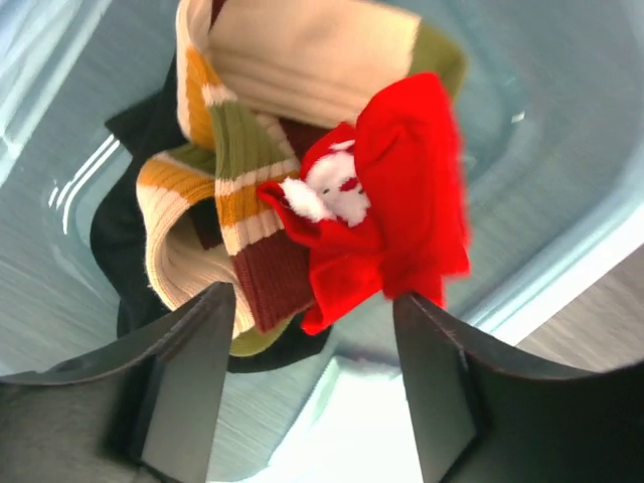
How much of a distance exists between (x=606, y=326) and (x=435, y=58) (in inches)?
9.14

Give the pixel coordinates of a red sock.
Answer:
(413, 192)

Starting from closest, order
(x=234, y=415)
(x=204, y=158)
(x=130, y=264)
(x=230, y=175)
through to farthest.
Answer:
(x=230, y=175), (x=204, y=158), (x=130, y=264), (x=234, y=415)

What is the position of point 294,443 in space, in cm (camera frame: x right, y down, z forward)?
(-2.1, 14.8, 29.1)

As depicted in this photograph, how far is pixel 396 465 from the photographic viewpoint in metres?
0.300

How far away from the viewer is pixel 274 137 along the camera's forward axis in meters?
0.221

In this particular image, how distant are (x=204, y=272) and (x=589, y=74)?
0.856ft

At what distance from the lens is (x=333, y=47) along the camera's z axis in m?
0.218

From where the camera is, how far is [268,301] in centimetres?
18.5

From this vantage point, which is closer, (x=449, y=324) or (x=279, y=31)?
(x=449, y=324)

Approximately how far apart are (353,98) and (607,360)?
0.274 meters

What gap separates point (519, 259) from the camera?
0.274 m

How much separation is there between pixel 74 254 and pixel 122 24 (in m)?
0.145

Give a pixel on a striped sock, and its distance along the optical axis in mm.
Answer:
[232,171], 169 mm

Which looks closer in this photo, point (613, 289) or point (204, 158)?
point (204, 158)

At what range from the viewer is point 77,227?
0.253 meters

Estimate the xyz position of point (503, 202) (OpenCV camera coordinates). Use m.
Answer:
(0.121, -0.027, 0.264)

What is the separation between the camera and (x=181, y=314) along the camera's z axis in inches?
4.19

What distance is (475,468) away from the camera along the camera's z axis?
0.075 metres
